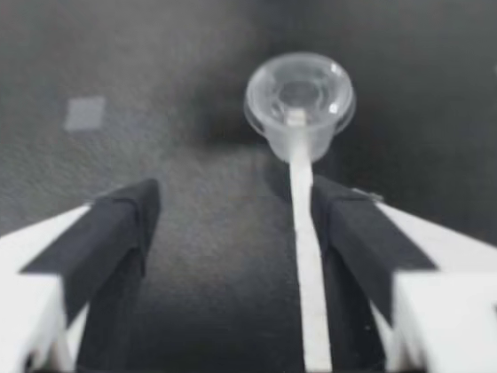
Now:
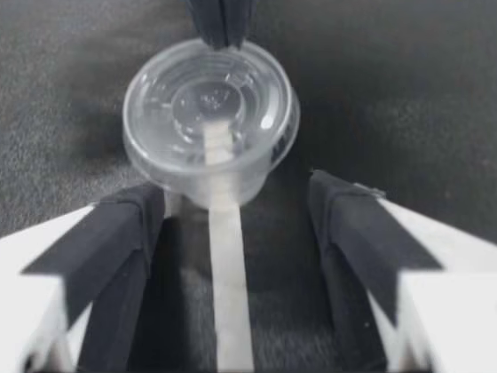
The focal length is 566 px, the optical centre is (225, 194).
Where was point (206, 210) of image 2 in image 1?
[288, 164]
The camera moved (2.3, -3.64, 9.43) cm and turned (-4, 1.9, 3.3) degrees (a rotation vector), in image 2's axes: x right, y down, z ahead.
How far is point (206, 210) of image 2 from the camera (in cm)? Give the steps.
Same point in image 1: (288, 164)
Lens distortion: small
Without the rotation = (288, 164) rotated by (4, -1.9, -3.3) degrees = (266, 121)
Disparity in y = 121 - 210 = -89 px
Pixels from centre = 121 - 194 = -73 px
Depth = (focal length · move down - pixels from centre · move ahead) / disparity = (566 · (-3.64) - (-73) · 9.43) / (-89) = (-2060.24 - (-688.39)) / (-89) = -1371.85 / (-89) = 15.4 cm
